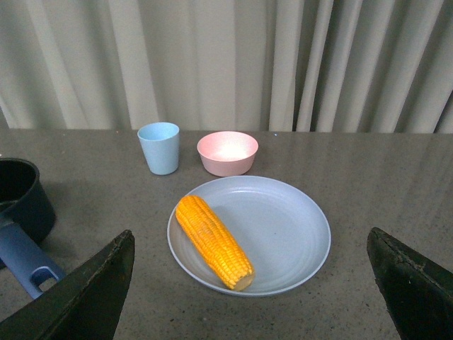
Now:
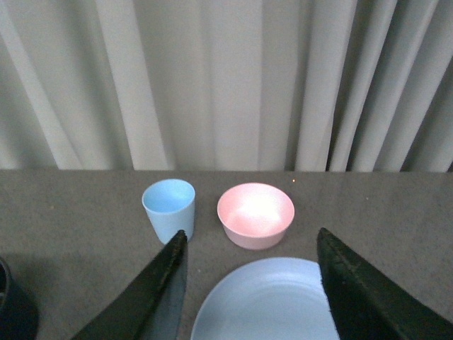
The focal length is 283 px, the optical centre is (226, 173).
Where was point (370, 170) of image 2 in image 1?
[329, 130]
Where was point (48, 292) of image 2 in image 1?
[62, 201]
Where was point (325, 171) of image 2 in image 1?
[292, 131]
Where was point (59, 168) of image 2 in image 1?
[68, 127]
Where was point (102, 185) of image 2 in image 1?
[105, 138]
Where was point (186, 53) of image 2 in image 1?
[175, 26]
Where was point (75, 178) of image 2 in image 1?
[82, 134]
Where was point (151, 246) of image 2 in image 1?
[143, 176]
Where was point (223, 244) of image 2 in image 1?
[201, 174]
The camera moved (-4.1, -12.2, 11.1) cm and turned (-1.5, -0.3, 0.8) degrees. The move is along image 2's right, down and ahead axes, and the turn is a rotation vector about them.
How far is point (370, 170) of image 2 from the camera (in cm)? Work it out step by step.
In image 1: (329, 130)
Lens distortion: small
Corrected for the turn = (329, 130) rotated by (1.5, 0.3, -0.8) degrees = (330, 121)
Shift in y = 121 - 170 = -49 px
Pixels from centre = 121 - 173 = -52 px
Depth = (focal length * move down - pixels from centre * move ahead) / shift = (283 * (-12.2) - (-52) * 11.1) / (-49) = (-3452.6 - (-577.2)) / (-49) = -2875.4 / (-49) = 58.7 cm
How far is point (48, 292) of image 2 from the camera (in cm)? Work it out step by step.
In image 1: (62, 201)
Lens distortion: small
Corrected for the turn = (62, 201) rotated by (1.5, 0.3, -0.8) degrees = (65, 196)
Shift in y = 196 - 292 = -96 px
Pixels from centre = 196 - 173 = 23 px
Depth = (focal length * move down - pixels from centre * move ahead) / shift = (283 * (-12.2) - 23 * 11.1) / (-96) = (-3452.6 - 255.3) / (-96) = -3707.9 / (-96) = 38.6 cm
